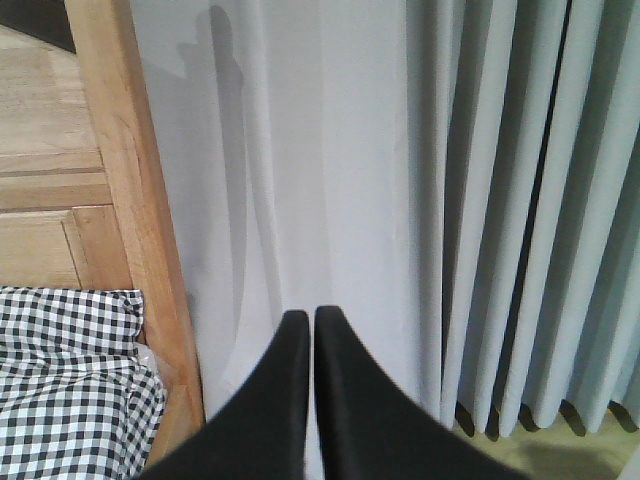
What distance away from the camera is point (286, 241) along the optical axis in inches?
32.27

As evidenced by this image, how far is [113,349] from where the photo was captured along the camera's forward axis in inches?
30.30

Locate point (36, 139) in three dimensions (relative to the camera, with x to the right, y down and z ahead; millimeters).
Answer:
(-385, -113, 701)

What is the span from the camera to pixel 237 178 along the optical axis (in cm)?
85.8

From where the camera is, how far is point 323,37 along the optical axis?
2.478 feet

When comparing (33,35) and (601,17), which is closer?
(33,35)

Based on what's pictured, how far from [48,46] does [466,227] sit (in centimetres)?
75.3

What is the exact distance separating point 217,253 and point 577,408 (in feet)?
3.196

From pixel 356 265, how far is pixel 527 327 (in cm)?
43.8

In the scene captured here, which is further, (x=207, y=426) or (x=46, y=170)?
(x=46, y=170)

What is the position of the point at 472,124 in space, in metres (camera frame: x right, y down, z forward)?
(0.287, -0.169, 0.882)

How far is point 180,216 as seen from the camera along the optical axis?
2.834 feet

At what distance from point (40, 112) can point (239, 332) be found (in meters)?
0.493

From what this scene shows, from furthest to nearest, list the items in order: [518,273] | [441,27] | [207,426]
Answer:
1. [518,273]
2. [441,27]
3. [207,426]

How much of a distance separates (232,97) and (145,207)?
0.230 meters

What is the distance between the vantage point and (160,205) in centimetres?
75.1

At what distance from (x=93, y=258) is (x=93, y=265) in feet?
0.043

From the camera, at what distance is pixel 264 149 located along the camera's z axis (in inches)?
29.90

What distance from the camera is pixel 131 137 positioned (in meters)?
0.688

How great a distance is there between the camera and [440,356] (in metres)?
1.092

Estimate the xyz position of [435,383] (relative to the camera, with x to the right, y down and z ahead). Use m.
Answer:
(0.282, 0.370, 1.123)

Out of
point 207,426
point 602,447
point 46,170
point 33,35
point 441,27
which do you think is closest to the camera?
point 207,426

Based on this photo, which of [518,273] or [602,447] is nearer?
[518,273]
